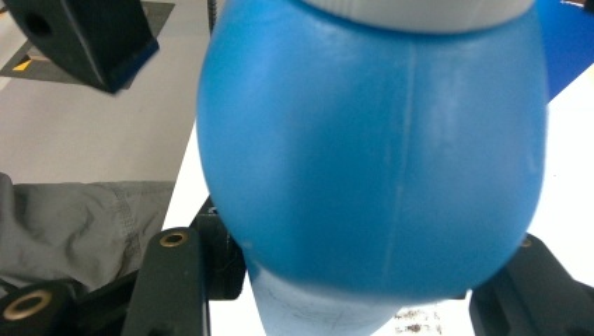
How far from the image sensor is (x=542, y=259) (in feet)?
0.223

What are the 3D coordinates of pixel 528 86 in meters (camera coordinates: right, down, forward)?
(0.038, -0.014, 0.050)

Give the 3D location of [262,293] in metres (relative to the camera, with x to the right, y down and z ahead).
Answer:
(-0.009, 0.034, 0.083)

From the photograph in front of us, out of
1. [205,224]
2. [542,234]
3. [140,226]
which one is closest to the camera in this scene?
[205,224]

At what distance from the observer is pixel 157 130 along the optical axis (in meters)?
1.180

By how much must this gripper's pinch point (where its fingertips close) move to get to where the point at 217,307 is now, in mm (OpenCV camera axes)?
(-78, 116, 154)

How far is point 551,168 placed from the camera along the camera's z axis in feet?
1.093

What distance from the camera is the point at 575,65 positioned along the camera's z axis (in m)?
0.269

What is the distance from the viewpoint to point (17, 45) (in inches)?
56.42

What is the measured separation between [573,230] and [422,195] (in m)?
0.359

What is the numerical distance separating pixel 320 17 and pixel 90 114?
1466 mm

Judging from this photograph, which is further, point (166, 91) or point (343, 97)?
point (166, 91)

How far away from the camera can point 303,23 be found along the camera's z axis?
0.147 ft

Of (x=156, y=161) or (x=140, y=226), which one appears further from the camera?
(x=156, y=161)

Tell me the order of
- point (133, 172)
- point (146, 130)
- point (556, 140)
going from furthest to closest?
point (146, 130), point (133, 172), point (556, 140)

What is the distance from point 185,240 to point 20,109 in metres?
1.625

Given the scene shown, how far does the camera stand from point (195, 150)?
1.141 ft

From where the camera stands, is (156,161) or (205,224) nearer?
(205,224)

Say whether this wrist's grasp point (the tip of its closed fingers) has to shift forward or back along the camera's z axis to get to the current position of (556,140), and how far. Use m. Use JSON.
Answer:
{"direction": "forward", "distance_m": 0.239}

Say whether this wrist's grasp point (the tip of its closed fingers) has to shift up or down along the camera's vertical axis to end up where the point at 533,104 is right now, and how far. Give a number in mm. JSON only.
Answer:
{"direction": "up", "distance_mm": 17}

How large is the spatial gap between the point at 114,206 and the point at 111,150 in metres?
0.855

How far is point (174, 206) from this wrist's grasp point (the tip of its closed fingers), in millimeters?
244

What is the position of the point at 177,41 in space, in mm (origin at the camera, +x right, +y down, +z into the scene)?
(-566, -600, 1438)

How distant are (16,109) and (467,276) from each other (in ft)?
5.546

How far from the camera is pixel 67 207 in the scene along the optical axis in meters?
0.404

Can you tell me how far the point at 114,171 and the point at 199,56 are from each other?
2.074 feet

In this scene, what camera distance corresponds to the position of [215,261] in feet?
0.260
